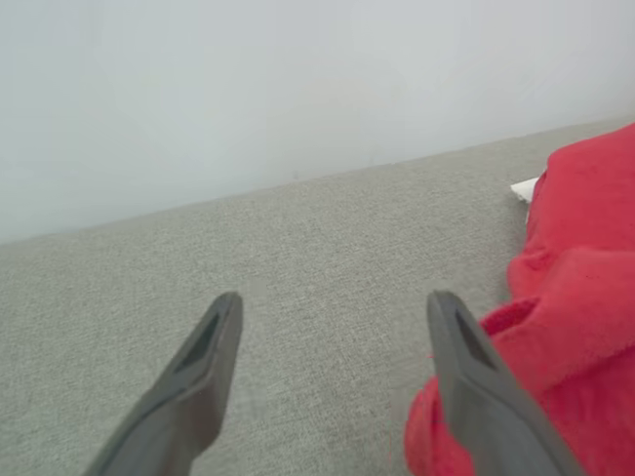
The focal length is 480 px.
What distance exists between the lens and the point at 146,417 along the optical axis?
75mm

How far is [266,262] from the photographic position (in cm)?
28.0

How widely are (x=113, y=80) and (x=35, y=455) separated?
1.173 ft

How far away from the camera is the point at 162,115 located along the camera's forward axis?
1.551 feet

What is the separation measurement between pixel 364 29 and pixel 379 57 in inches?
1.27

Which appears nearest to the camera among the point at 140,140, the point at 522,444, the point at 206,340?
the point at 522,444

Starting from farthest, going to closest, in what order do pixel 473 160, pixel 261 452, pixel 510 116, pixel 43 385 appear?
pixel 510 116
pixel 473 160
pixel 43 385
pixel 261 452

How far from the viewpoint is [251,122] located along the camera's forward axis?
50.2cm

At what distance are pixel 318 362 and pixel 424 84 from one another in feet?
1.365

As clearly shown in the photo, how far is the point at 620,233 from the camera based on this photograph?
0.226m

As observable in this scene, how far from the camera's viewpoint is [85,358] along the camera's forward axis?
22.3 cm

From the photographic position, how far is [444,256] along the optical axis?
0.898ft

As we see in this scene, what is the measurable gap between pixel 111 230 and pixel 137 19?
20.3cm

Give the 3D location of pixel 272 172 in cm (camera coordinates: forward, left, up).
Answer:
(53.4, 4.8, 7.1)

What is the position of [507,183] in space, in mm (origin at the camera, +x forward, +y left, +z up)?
(351, -141, 40)

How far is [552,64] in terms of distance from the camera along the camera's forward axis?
574 mm

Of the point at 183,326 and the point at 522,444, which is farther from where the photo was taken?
the point at 183,326

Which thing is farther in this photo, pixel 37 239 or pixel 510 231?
pixel 37 239

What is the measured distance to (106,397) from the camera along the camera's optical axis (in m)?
0.202

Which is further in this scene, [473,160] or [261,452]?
[473,160]

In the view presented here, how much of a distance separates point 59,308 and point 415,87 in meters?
0.426

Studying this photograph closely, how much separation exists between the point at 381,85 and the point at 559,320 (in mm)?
442

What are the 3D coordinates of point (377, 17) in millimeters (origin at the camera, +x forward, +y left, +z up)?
(490, -60, 218)
